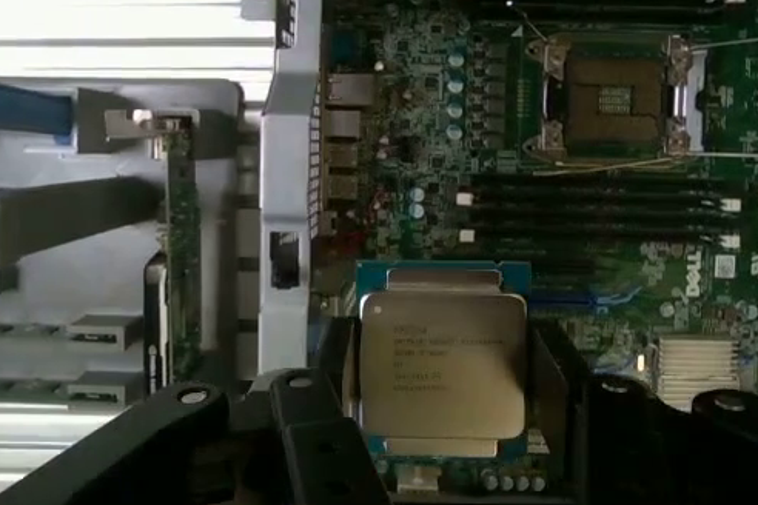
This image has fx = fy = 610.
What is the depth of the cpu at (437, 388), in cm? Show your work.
Physical size ≈ 4.2 cm
Edges: (437, 456), (439, 266)
Size in pixels = √((439 - 437)² + (456 - 266)²) = 190 px
Distance = focal length · physical size / size in pixels = 610 · 4.2 / 190 = 13.5 cm
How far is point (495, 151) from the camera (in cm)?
35.4
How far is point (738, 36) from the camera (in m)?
0.35
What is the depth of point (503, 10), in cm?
34.9
